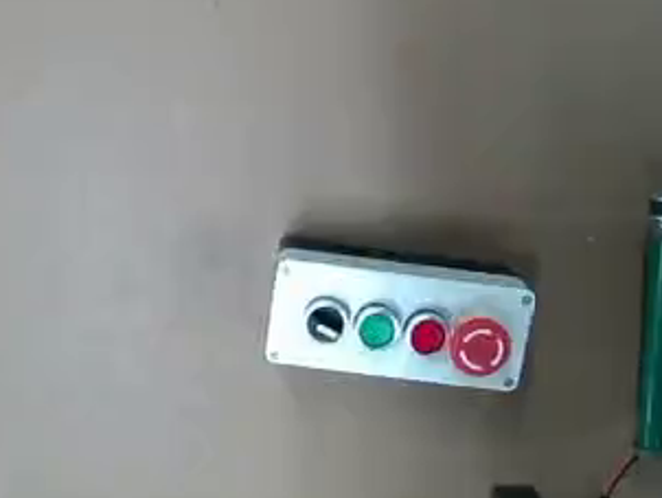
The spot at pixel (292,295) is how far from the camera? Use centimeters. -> 55.8 centimeters
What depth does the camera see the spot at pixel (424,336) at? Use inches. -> 21.8 inches
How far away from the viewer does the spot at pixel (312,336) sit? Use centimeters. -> 54.1 centimeters
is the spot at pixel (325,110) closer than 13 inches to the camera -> No
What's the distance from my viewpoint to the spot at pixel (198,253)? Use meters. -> 0.614 meters
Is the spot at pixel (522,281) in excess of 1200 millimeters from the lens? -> No
